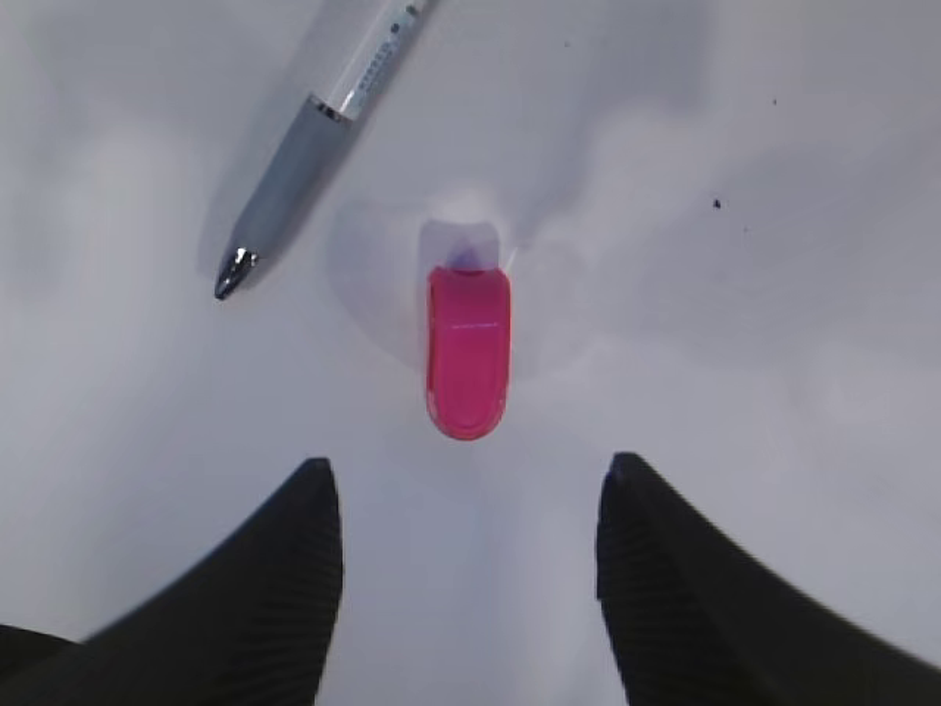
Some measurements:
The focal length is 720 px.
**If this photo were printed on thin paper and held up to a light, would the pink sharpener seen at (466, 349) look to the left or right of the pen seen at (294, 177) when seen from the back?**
left

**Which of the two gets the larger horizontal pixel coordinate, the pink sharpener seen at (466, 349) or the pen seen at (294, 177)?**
the pink sharpener

